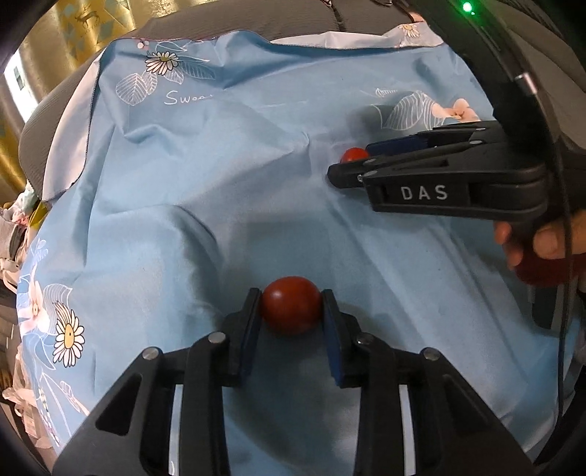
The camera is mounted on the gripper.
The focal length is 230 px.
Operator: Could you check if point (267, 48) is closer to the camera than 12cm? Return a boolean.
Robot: false
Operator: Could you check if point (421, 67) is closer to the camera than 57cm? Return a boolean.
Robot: true
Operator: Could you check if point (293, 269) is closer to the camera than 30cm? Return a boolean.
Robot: true
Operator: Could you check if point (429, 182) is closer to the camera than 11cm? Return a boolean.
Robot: true
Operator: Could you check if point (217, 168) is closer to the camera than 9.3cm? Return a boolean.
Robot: false
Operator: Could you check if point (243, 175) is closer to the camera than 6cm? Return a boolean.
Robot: false
